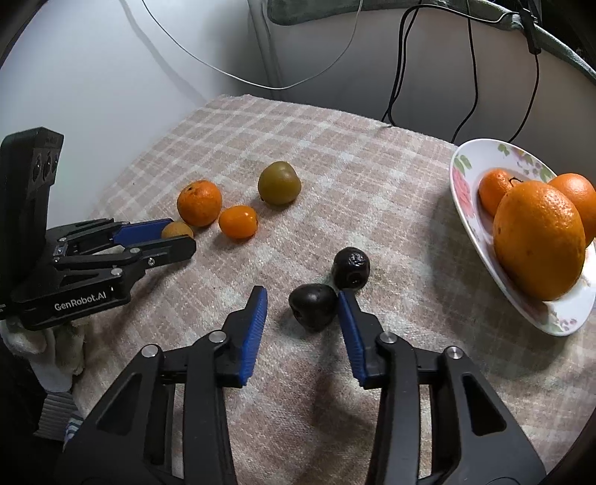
(1) Identify the small mandarin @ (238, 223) and give its position relative to the camera as x, y, z in centimeters, using the axes x right, y down, z forward.
Solution: (-4.2, -0.9, 15.3)
